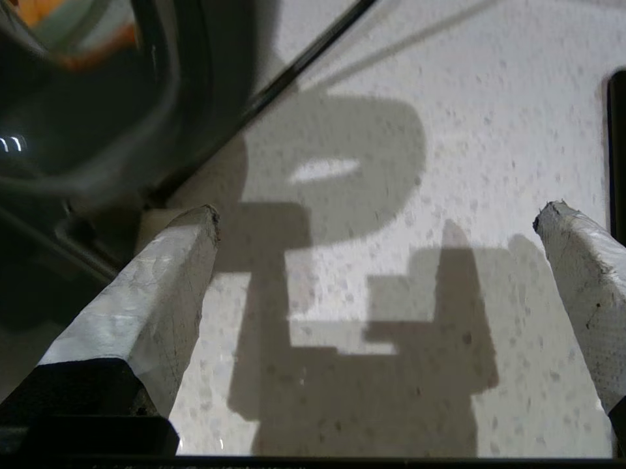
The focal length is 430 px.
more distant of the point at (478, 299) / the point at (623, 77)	The point at (623, 77)
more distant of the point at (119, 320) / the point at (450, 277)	The point at (450, 277)
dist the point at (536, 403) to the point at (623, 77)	17 cm
